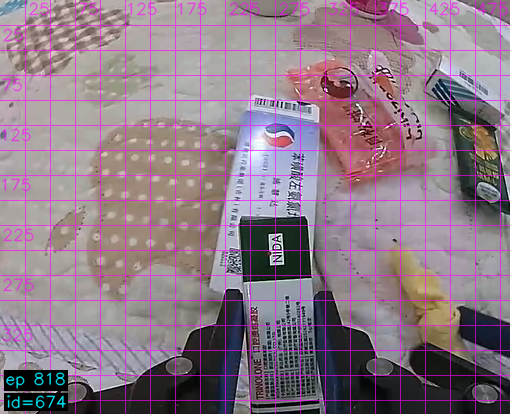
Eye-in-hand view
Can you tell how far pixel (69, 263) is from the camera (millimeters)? 164
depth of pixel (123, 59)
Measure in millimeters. 238
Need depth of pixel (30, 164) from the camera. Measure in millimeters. 187
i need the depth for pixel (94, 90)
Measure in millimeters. 221
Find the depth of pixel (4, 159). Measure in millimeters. 186
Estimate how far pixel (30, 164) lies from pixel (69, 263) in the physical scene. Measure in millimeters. 75
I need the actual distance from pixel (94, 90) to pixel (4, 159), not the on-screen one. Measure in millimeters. 79
